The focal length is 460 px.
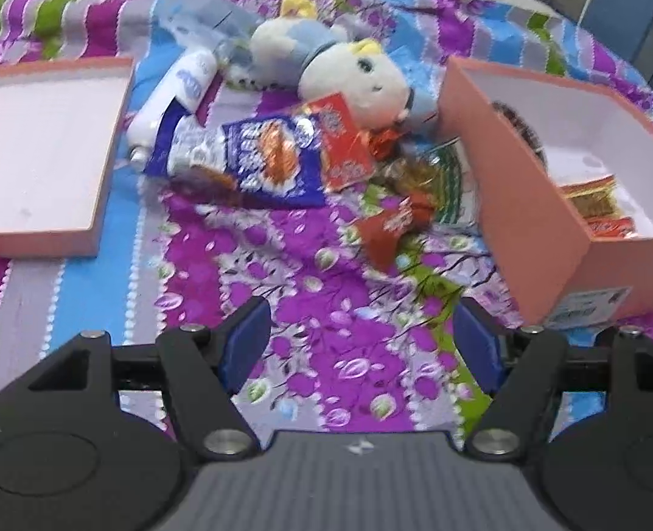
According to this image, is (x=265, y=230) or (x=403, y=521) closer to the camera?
(x=403, y=521)

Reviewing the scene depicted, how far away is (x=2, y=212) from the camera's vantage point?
369mm

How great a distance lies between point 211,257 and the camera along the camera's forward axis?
38.6cm

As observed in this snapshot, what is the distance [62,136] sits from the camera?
0.46 meters

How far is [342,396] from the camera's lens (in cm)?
31.6

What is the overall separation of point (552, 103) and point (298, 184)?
1.344 feet

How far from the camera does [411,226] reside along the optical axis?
43.6 centimetres

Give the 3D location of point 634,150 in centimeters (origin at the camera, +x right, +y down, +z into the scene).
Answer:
(45.8, -15.7, 54.9)

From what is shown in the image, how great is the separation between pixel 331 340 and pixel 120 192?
0.26 m

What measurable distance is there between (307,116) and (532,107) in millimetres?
339

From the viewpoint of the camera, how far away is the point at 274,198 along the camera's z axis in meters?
0.44

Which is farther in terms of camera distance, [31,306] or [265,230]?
[265,230]

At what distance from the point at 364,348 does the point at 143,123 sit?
12.31 inches

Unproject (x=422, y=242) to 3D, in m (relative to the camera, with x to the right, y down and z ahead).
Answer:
(0.094, -0.022, 0.442)

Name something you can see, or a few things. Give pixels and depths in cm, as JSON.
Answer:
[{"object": "blue snack bag", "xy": [267, 159], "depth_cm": 44.8}, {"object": "plush doll", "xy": [352, 77], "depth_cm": 48.9}, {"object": "white tube", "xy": [167, 86], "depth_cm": 47.6}, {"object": "red packet", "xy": [343, 141], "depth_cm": 48.2}, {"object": "small red wrapped snack", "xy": [389, 232], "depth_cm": 39.0}, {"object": "bed", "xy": [303, 305], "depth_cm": 37.5}]

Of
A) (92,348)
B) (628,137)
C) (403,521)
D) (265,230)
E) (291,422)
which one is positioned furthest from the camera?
(628,137)

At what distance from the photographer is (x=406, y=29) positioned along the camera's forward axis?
727 mm

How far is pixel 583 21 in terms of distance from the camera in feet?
5.38
